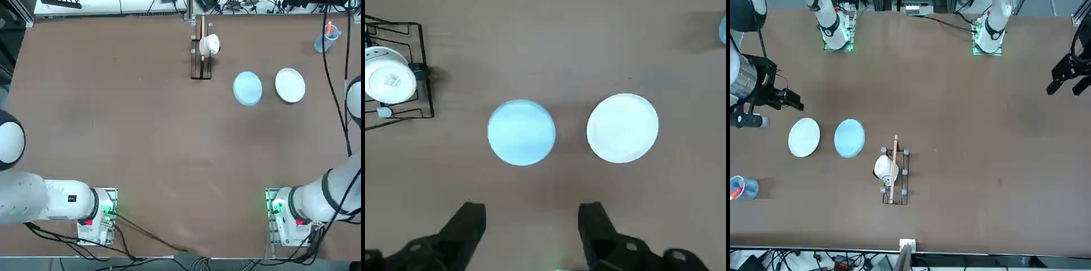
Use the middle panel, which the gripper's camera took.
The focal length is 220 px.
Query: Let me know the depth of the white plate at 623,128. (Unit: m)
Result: roughly 0.576 m
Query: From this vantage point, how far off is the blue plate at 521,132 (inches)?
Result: roughly 22.0 in
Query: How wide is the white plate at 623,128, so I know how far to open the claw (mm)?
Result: roughly 188 mm
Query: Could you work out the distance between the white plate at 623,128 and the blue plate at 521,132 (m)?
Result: roughly 0.268 m
